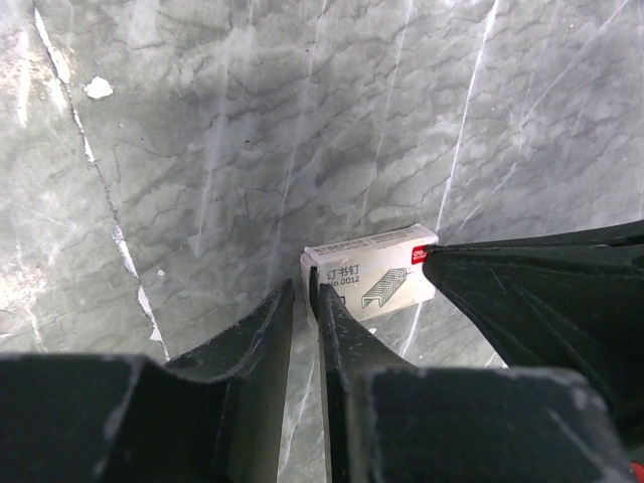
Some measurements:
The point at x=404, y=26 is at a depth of 14.8cm.
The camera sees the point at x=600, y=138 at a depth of 21.2cm.
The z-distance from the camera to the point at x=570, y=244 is 12.8cm.
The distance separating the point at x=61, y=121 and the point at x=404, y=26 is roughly 12.2cm.
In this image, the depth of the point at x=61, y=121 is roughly 11.4cm.
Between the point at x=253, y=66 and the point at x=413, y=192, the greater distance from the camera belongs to the point at x=413, y=192.
